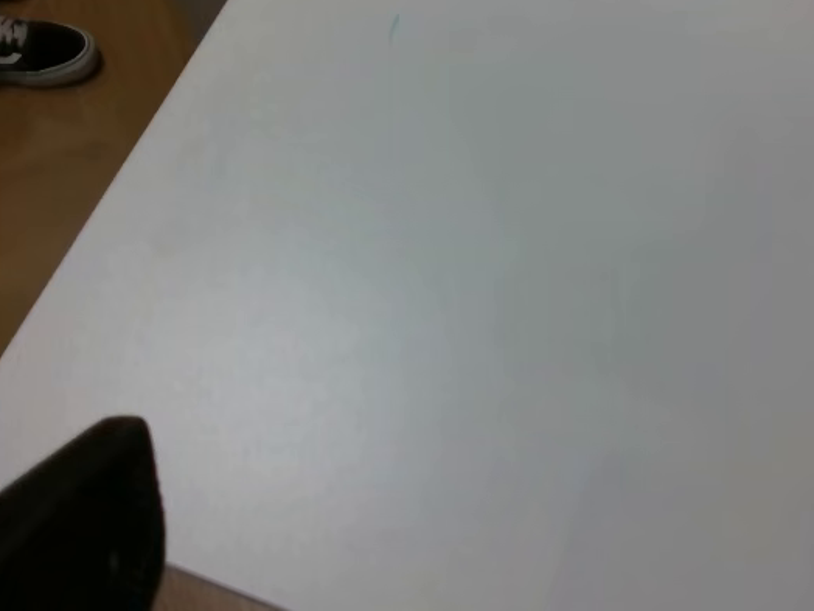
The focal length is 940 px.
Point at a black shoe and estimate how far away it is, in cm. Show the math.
Position in the image: (22, 44)
Edge pixels: (34, 88), (39, 21)
Apparent span = √((39 − 34)² + (88 − 21)²) = 67 px
Actual span ≈ 9.7 cm
Depth = focal length × actual span / apparent span = 940 × 9.7 / 67 = 136.1 cm
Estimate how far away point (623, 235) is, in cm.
39.5
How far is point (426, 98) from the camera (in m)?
0.43
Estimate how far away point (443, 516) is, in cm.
33.8
